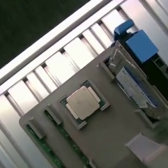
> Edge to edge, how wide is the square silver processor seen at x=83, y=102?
5.0 cm.
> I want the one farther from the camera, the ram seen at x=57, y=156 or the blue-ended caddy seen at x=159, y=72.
The ram.
